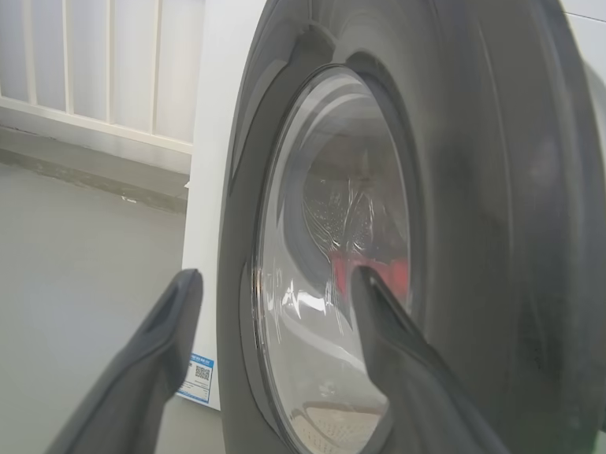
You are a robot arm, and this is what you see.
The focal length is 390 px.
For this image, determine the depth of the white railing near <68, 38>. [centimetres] Approx. 144.4 cm
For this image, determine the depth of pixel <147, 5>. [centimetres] Approx. 135.4 cm
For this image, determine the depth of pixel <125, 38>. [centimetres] Approx. 141.5 cm
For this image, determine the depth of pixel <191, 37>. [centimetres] Approx. 137.2 cm
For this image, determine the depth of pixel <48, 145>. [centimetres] Approx. 167.0 cm
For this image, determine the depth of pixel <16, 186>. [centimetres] Approx. 146.7 cm
